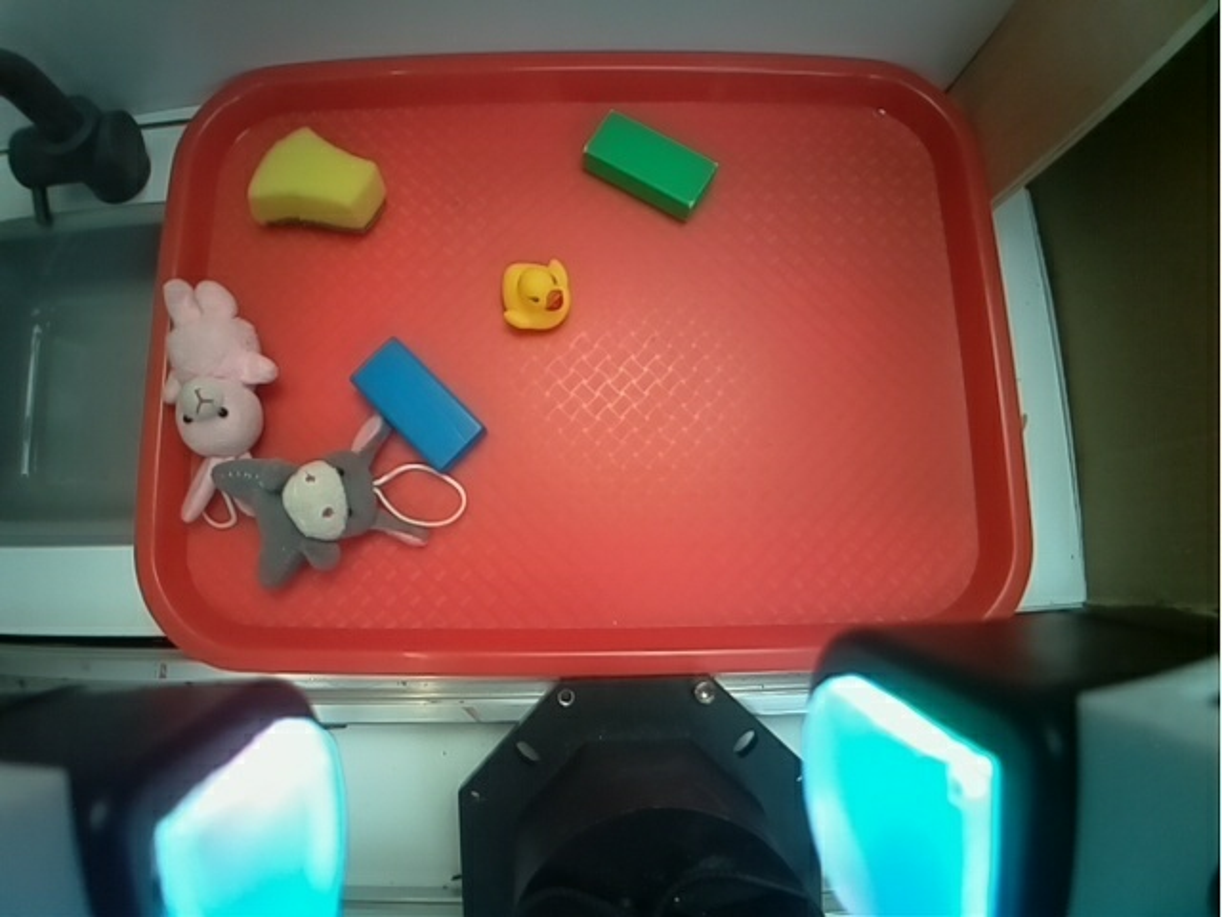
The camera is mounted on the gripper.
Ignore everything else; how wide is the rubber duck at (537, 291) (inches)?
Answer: Close to 1.2 in.
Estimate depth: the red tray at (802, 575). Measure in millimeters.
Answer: That's 282 mm.
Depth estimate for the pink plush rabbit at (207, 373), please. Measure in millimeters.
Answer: The pink plush rabbit at (207, 373) sits about 262 mm away.
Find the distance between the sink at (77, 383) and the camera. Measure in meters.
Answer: 0.309 m.
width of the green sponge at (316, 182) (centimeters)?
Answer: It measures about 3.9 cm.
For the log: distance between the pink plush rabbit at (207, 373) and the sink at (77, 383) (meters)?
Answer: My estimate is 0.112 m.
